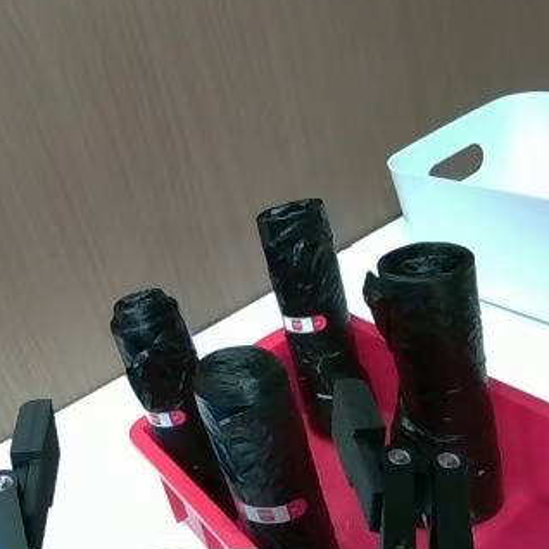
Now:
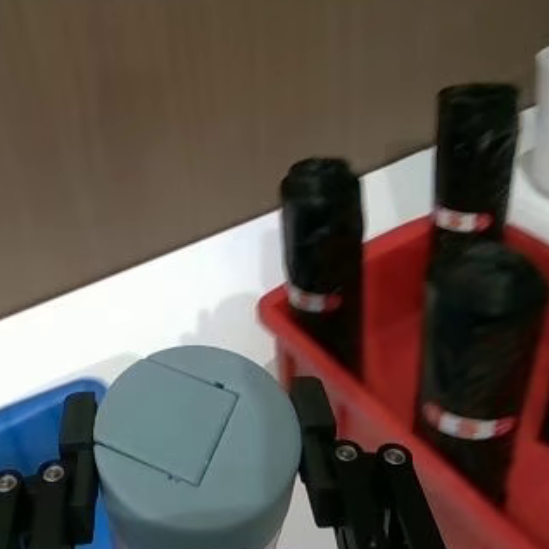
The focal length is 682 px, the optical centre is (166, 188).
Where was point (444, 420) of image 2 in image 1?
[247, 510]
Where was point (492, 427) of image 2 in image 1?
[285, 511]
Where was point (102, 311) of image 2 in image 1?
hidden
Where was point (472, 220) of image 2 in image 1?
[310, 322]
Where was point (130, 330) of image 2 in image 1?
hidden
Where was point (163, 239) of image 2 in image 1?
[86, 382]
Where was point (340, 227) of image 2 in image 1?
[163, 348]
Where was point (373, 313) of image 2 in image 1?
hidden
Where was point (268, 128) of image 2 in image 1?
[166, 265]
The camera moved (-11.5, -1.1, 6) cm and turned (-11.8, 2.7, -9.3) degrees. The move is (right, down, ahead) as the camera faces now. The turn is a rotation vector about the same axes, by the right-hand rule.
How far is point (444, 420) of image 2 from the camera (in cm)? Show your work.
Same point in image 1: (247, 510)
Lens distortion: small
Corrected for the turn = (247, 510) rotated by (11.8, -2.7, 9.3) degrees = (172, 357)
Parallax in x = 172 - 444 = -272 px
Pixels from centre = 172 - 166 = 6 px
Depth = (focal length * move right - pixels from centre * move ahead) / parallax = (682 * (-11.5) - 6 * 6) / (-272) = (-7843 - 36) / (-272) = -7879 / (-272) = 29.0 cm
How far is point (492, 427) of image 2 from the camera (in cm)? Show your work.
Same point in image 1: (285, 511)
Lens distortion: small
Corrected for the turn = (285, 511) rotated by (11.8, -2.7, 9.3) degrees = (206, 363)
Parallax in x = 206 - 492 = -286 px
Pixels from centre = 206 - 166 = 40 px
Depth = (focal length * move right - pixels from centre * move ahead) / parallax = (682 * (-11.5) - 40 * 6) / (-286) = (-7843 - 240) / (-286) = -8083 / (-286) = 28.3 cm
